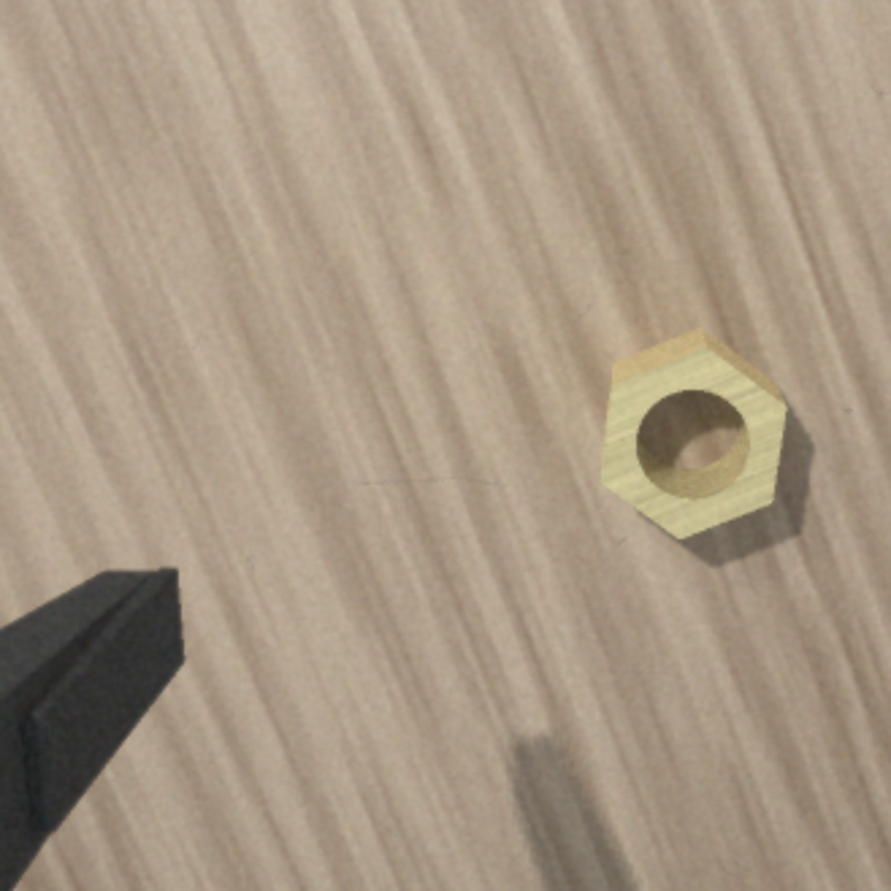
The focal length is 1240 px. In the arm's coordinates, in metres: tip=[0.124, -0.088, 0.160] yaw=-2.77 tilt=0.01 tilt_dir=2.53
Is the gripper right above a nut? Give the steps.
Nut: at (716, 480)
Spot straight below the gripper: (575, 397)
Error right in the picture ≈ 0.021 m
Error up in the picture ≈ -0.012 m
Picture right, in the arm's axes = (cos(yaw), sin(yaw)) = (cos(-2.77), sin(-2.77)) = (-0.932, -0.363)
Picture up, in the arm's axes = (-sin(yaw), cos(yaw)) = (0.363, -0.932)
Move = error right × picture right + error up × picture up = 0.021 × (-0.932, -0.363) + (-0.012) × (0.363, -0.932) = (-0.024, 0.004) m
New position = tip + move = (0.124, -0.088) + (-0.024, 0.004) = (0.100, -0.084) m
Length of the move = √((-0.024)² + 0.004²) = 0.024 m
Lined up (within 0.02 m)? 0.024 ≥ 0.02, so no
